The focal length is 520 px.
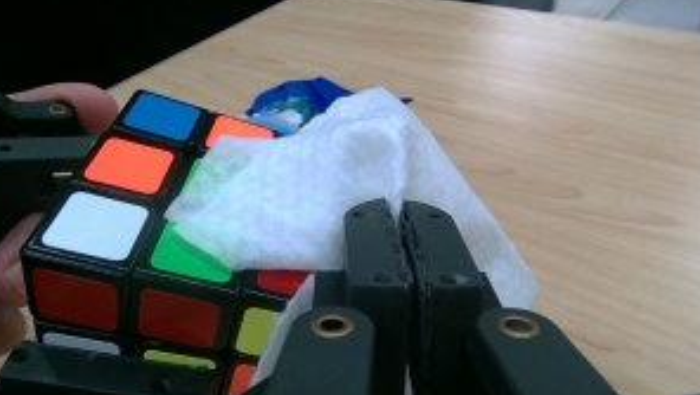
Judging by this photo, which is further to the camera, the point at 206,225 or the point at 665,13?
the point at 665,13

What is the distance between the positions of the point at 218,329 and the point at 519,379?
8.6 cm

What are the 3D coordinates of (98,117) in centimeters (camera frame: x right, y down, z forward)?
(-8.1, -2.6, 16.7)

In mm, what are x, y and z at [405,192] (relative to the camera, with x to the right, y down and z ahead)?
(13, -1, 118)

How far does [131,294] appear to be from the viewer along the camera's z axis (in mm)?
125

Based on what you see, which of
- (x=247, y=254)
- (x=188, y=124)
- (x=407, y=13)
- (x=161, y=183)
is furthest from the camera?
(x=407, y=13)

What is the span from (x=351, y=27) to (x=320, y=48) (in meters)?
0.054

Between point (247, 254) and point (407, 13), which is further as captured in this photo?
point (407, 13)

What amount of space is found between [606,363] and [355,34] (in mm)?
399

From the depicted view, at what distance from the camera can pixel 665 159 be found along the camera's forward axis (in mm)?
308

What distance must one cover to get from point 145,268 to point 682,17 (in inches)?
91.04

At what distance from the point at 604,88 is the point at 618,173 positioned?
0.105 metres

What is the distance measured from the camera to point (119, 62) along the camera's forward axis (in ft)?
3.503

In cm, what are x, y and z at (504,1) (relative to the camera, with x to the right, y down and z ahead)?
(51.5, -65.2, 172.1)

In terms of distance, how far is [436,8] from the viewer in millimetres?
544

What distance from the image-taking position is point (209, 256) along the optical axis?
0.388ft

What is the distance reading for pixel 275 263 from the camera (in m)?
0.116

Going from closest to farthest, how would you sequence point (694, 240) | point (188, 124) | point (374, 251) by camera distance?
point (374, 251) → point (188, 124) → point (694, 240)

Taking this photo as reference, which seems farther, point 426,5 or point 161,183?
point 426,5

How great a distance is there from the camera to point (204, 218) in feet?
0.402

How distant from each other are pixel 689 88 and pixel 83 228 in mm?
398

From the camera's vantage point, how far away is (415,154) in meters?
0.125

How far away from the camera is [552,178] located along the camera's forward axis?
30.7 centimetres
